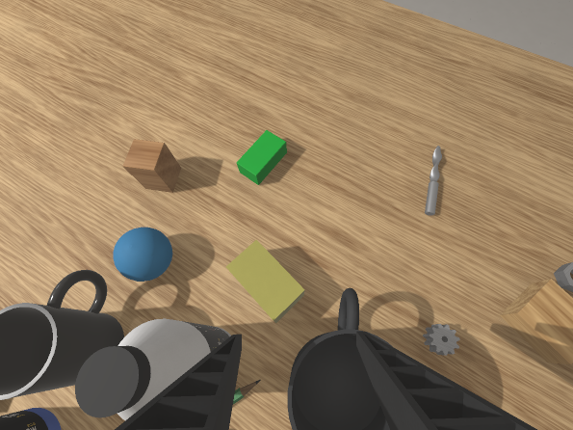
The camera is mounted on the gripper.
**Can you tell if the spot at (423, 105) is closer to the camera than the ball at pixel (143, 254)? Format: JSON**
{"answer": false}

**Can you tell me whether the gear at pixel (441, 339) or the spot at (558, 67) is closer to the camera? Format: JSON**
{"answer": "gear at pixel (441, 339)"}

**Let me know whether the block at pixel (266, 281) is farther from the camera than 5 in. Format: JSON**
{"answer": true}

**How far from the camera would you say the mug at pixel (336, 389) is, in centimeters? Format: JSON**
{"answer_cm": 29.3}

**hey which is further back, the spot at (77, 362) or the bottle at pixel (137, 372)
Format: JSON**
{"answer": "spot at (77, 362)"}

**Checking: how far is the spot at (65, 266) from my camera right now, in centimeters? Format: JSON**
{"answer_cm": 35.2}

